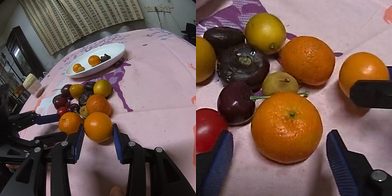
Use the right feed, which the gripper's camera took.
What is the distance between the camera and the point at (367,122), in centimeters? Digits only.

16.6

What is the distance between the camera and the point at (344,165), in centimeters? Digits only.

9.2

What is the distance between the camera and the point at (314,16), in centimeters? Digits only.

24.4

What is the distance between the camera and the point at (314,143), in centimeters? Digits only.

12.6

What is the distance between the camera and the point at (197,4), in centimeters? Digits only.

19.1

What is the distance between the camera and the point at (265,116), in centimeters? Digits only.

12.2

